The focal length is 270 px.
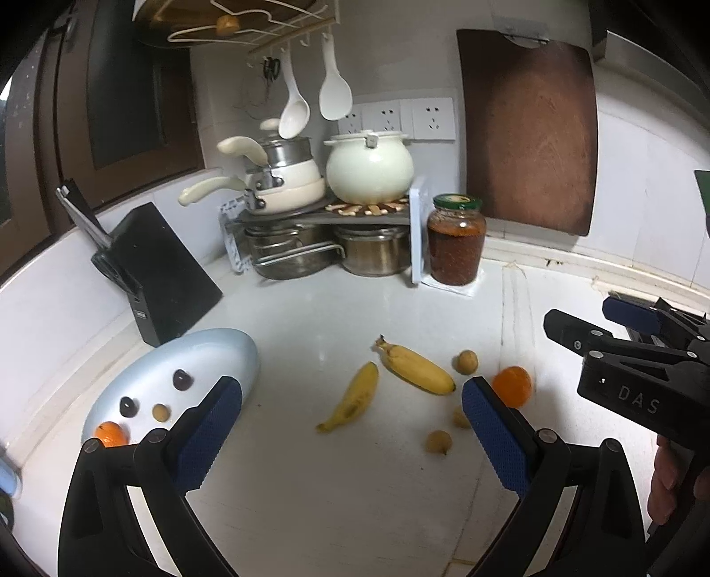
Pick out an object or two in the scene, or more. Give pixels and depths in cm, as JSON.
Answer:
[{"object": "sauce jar", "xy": [456, 240], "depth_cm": 39.7}, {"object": "white countertop", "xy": [337, 488], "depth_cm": 19.9}, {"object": "cream pot", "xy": [369, 167], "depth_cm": 40.1}]

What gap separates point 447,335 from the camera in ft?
1.16

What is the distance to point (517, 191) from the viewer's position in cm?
41.0

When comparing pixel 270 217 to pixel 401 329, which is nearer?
pixel 401 329

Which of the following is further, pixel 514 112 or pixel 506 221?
pixel 506 221

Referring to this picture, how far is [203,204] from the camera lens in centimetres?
50.9

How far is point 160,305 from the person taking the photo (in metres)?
0.36

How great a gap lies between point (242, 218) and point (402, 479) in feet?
1.69

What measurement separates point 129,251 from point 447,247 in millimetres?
490

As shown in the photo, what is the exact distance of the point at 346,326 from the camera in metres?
0.40

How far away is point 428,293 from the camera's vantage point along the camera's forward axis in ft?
1.46

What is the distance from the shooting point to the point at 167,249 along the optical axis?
0.36 meters

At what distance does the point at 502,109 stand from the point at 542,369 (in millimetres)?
431

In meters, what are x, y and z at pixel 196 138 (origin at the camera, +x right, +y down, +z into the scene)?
(-0.376, -0.394, 0.495)

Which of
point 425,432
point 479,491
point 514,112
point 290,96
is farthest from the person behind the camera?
point 290,96

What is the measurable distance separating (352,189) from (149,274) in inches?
14.08

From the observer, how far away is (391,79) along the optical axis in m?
0.41

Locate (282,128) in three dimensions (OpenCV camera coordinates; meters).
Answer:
(-0.128, -0.321, 0.423)
